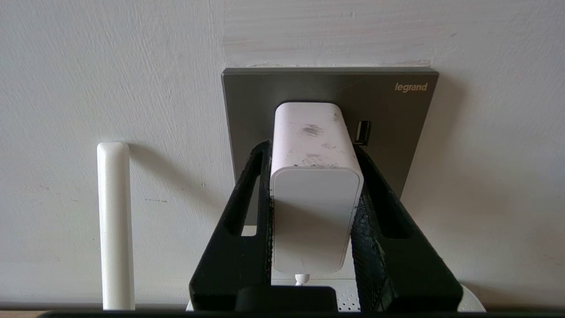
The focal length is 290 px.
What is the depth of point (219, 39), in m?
0.116
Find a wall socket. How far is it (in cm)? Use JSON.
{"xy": [397, 123], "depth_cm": 12.7}
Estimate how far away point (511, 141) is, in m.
0.137
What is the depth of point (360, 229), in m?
0.092
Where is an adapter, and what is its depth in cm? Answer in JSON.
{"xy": [315, 194], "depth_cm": 9.4}
